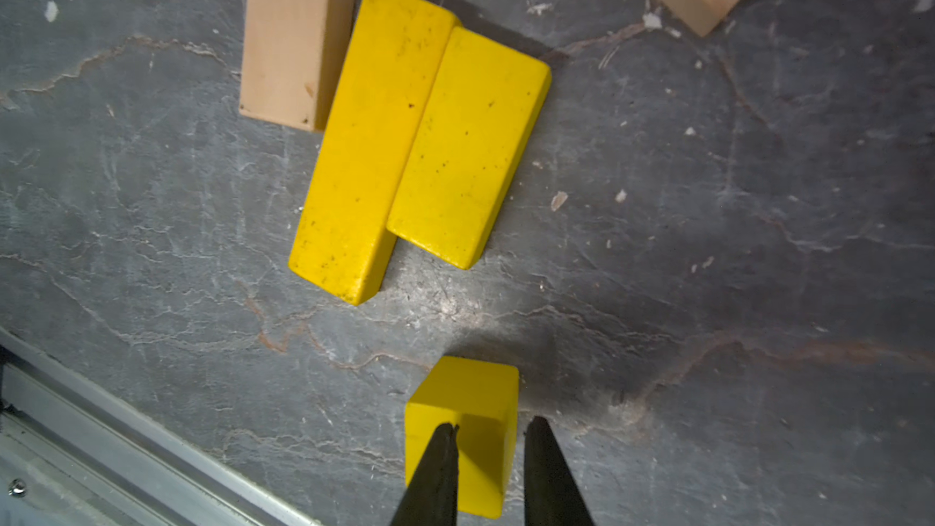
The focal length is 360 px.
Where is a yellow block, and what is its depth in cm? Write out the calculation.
Pixel: (490, 89)
Opposite edges: (418, 130), (515, 169)
Apparent span = sqrt((515 - 418)^2 + (169 - 130)^2) = 105 px
Physical span: about 3.1 cm
Distance = focal length * physical span / apparent span = 360 * 3.1 / 105 = 10.6 cm
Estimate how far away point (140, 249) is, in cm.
15.9
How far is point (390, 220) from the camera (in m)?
0.12
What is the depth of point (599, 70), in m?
0.11
